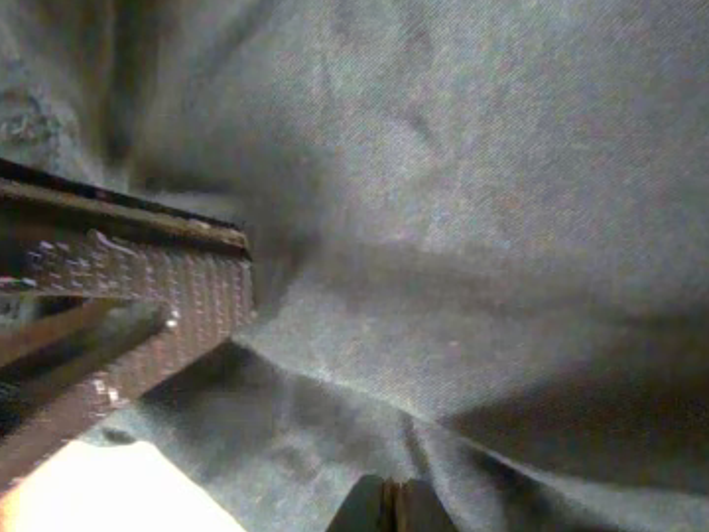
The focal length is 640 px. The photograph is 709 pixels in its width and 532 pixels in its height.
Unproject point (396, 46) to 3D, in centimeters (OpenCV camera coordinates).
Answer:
(0.8, -3.9, 11.5)

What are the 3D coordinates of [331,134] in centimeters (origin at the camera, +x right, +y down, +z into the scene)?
(-0.4, -2.5, 12.6)

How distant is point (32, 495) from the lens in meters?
0.311

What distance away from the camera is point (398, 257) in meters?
0.124

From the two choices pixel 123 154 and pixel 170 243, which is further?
pixel 123 154

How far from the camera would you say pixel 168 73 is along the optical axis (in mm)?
150

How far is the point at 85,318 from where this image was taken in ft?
0.390

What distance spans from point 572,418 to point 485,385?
0.016m

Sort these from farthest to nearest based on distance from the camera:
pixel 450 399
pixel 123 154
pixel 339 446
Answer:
1. pixel 123 154
2. pixel 339 446
3. pixel 450 399

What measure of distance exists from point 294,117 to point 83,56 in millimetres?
71

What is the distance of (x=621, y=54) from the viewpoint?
0.096 meters

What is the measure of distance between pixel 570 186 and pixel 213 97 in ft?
0.262

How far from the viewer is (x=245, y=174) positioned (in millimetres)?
141

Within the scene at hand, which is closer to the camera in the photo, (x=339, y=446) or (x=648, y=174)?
(x=648, y=174)

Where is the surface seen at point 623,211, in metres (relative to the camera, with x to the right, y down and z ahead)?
(0.043, -0.009, 0.099)

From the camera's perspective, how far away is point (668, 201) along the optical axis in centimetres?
9.6

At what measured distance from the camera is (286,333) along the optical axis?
14.3 centimetres

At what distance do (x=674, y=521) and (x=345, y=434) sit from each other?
0.221ft

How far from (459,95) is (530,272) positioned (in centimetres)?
3.3

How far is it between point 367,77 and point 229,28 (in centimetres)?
3.6

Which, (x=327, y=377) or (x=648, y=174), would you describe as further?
(x=327, y=377)

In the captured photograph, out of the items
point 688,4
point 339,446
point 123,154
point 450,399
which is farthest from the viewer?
point 123,154

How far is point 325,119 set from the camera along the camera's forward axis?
126mm
